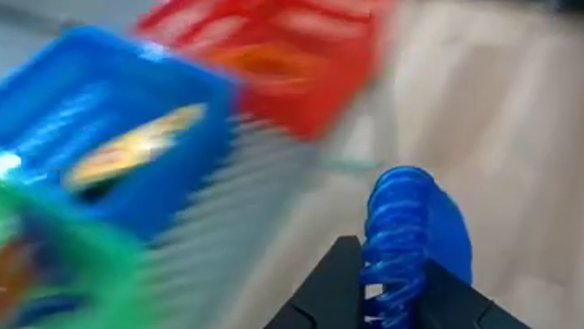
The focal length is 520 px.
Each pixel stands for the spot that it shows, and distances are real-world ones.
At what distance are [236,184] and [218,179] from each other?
0.50 inches

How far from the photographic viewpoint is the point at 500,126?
48.5 cm

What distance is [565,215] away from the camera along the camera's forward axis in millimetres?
412

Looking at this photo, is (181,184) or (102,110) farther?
(102,110)

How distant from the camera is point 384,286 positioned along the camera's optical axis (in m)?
0.09

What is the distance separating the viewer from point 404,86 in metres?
0.55

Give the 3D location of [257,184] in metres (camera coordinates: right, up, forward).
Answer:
(-0.021, -0.013, 0.324)

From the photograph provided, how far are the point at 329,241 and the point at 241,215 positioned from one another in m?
0.15

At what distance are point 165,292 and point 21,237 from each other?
0.10m

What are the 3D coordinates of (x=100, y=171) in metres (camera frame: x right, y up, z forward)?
(-0.116, -0.005, 0.325)

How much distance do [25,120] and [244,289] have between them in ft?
0.68

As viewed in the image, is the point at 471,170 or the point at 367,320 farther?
the point at 471,170

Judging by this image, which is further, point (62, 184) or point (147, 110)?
point (147, 110)

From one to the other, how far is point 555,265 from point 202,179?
27.4cm

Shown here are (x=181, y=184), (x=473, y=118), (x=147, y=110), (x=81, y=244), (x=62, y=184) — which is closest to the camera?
(x=81, y=244)

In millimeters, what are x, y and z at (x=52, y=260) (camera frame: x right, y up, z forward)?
(-137, -55, 305)

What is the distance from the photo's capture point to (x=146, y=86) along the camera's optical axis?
366 millimetres

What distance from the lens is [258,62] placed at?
373 millimetres

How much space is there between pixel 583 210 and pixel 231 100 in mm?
301

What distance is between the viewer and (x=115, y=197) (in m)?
0.26

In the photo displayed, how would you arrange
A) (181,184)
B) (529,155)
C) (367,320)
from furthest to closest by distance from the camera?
(529,155), (181,184), (367,320)

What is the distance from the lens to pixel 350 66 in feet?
1.07

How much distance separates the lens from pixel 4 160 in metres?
0.30
